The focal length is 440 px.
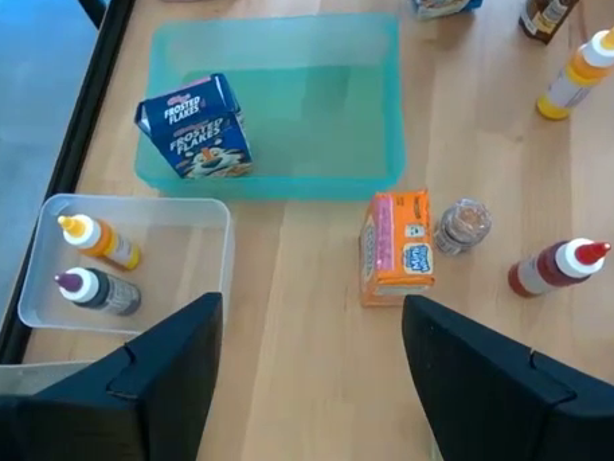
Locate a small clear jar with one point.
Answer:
(460, 226)

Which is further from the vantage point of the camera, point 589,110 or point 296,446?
point 589,110

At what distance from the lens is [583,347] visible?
409 millimetres

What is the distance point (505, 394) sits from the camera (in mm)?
69

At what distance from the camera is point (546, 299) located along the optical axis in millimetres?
423

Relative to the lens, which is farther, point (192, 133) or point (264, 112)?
point (264, 112)

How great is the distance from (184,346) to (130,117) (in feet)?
1.598

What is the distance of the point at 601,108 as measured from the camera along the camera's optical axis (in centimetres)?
48.1

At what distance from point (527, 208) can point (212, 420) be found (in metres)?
0.368

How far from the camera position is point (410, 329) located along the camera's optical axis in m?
0.103

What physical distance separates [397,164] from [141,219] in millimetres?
263

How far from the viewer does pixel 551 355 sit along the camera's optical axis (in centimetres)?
40.8

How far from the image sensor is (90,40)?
155.0 centimetres

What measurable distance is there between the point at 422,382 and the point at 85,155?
49.3 centimetres

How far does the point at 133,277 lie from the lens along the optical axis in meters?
0.439

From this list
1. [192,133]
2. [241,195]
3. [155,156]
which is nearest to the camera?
[192,133]

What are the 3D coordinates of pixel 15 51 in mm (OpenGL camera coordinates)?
(-1108, 680, -1558)

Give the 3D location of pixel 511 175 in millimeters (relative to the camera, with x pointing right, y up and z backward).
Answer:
(207, 56, -461)
